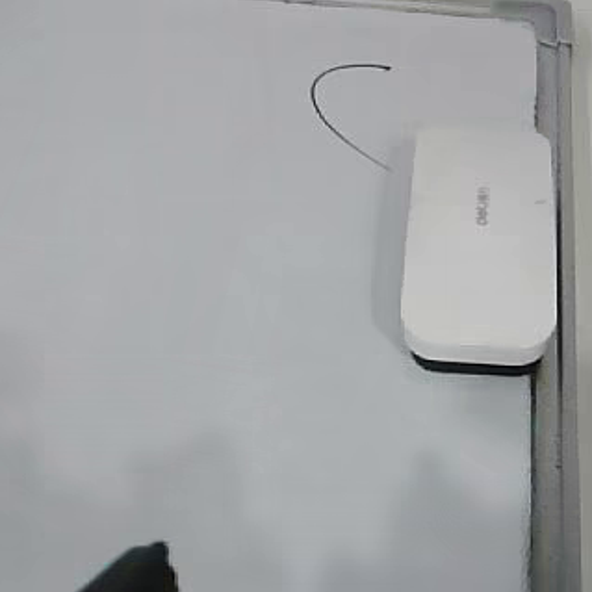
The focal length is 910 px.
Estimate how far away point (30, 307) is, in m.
0.376
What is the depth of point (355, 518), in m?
0.330
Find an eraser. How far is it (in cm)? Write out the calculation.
Position in the image: (479, 240)
Edges: (407, 249), (555, 249)
Size in pixels = 555 − 407 = 148 px
Actual size ≈ 6.0 cm
Depth = focal length × actual size ÷ size in pixels = 910 × 6.0 ÷ 148 = 36.9 cm
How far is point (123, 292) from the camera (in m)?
0.383
